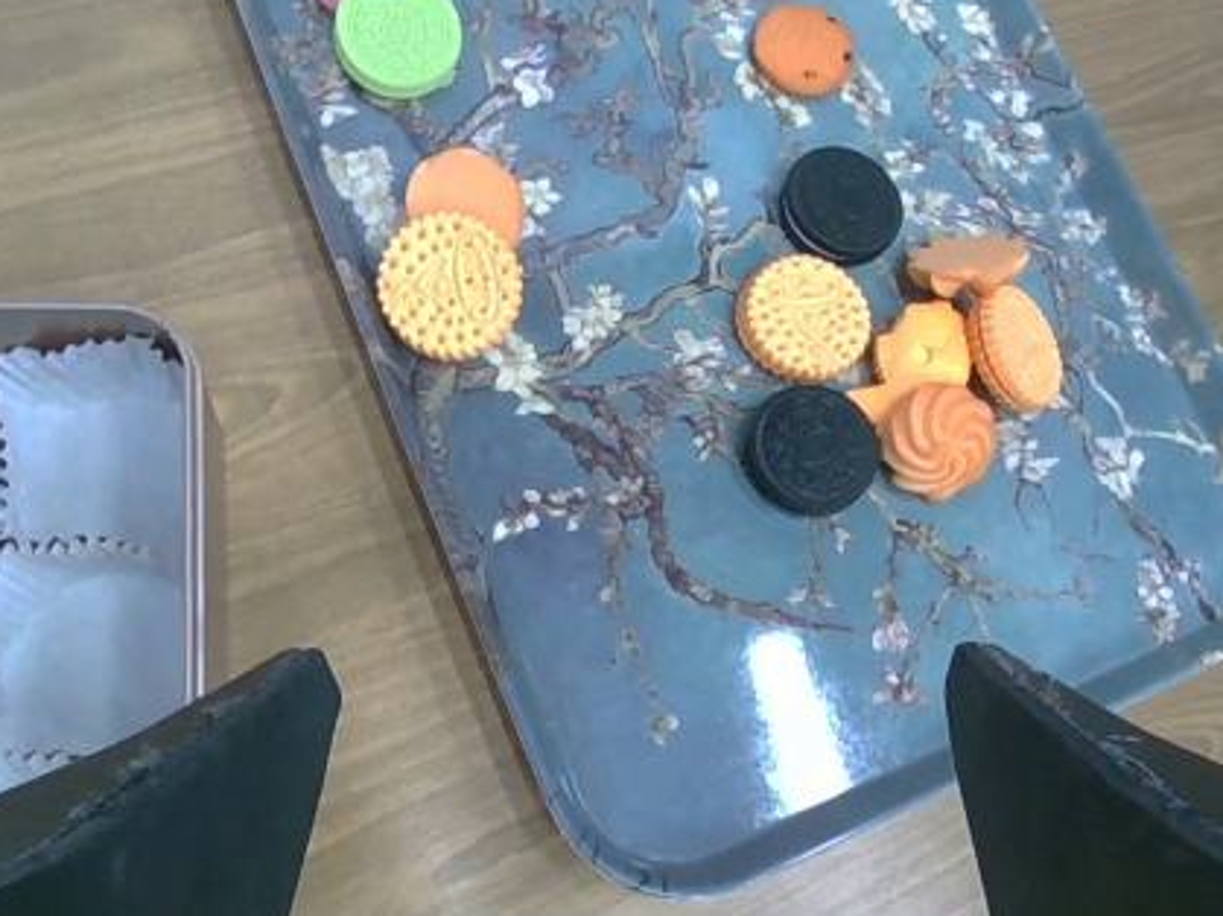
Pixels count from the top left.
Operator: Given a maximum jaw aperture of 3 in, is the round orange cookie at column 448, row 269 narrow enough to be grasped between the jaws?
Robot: Yes.
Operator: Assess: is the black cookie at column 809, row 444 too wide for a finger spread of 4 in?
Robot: No.
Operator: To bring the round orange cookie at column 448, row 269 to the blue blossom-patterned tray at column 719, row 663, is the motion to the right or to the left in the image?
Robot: Right.
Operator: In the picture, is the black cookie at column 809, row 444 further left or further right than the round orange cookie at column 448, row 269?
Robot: Right.
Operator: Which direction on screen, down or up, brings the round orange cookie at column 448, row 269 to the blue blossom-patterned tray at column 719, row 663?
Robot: Down.
